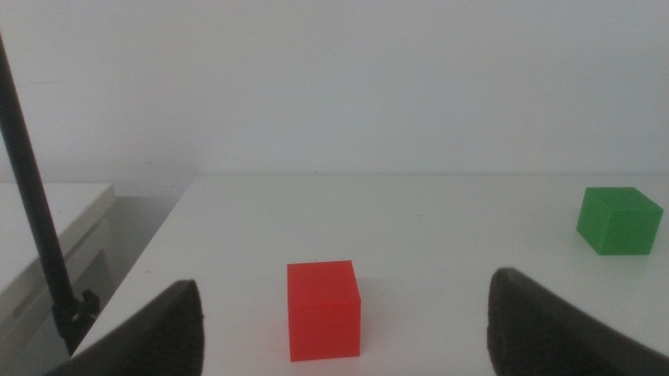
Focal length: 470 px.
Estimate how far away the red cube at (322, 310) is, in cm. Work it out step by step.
True size ≈ 5.3 cm
Endpoints: (287, 312), (361, 308)
Size in the image = √((361 − 287)² + (312 − 308)²) = 74 px
Depth = focal length × true size / size in the image = 470 × 5.3 / 74 = 33.7 cm
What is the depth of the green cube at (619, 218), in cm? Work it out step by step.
True size ≈ 7.3 cm
Endpoints: (619, 187), (619, 255)
Size in the image = 255 − 187 = 68 px
Depth = focal length × true size / size in the image = 470 × 7.3 / 68 = 50.5 cm
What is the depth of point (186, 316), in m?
0.11
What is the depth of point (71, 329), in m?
0.50
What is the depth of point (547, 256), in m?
0.47
